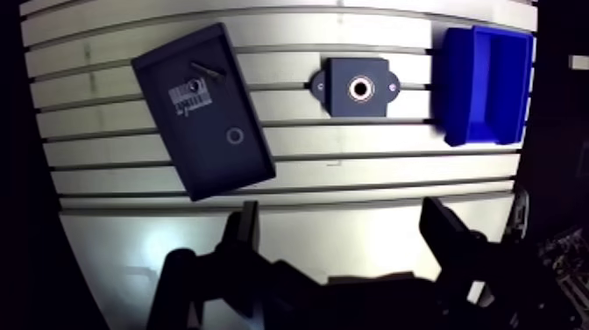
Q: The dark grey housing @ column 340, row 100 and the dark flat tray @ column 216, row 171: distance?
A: approximately 7.7 inches
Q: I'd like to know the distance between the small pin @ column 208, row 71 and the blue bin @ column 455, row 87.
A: approximately 12.7 inches
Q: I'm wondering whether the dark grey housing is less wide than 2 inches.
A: no
